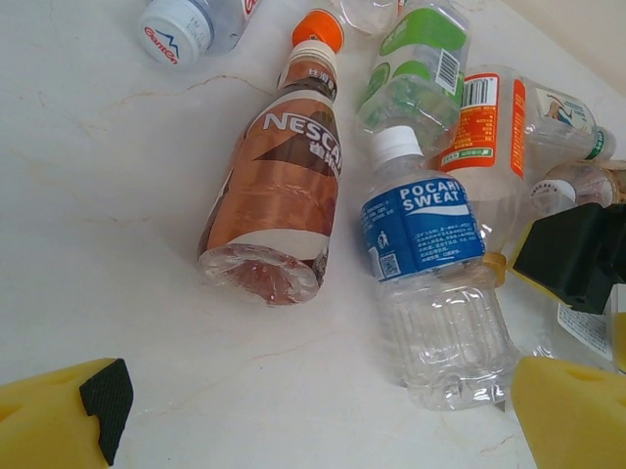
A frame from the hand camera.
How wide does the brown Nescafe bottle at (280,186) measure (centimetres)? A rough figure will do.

About 5 cm

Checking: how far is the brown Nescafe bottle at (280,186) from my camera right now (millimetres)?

About 160 mm

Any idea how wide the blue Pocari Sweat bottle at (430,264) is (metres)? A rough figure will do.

About 0.06 m

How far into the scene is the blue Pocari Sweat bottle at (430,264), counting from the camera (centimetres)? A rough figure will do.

About 21 cm

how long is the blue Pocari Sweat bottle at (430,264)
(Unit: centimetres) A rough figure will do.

About 17 cm

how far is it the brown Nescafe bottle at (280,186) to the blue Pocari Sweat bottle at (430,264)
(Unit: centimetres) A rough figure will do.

About 10 cm

